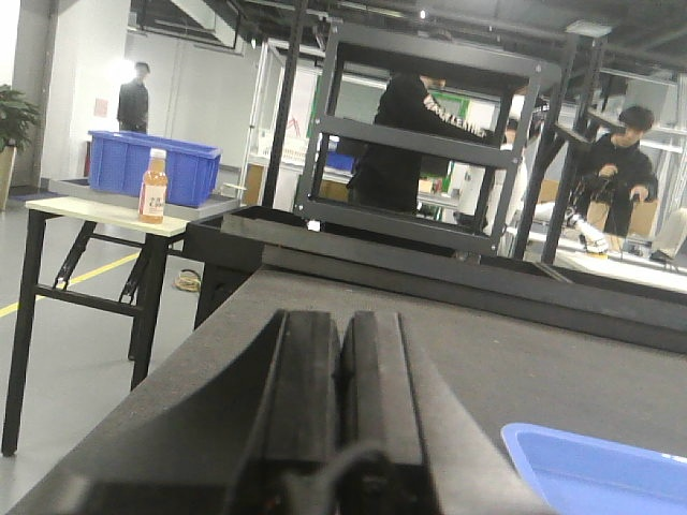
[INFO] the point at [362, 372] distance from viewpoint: 9.2 cm
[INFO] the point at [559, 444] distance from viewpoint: 47.8 cm
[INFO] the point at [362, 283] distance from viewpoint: 96.2 cm
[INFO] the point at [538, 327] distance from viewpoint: 94.3 cm
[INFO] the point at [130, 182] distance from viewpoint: 139.6 cm
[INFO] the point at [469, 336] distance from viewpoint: 81.8 cm
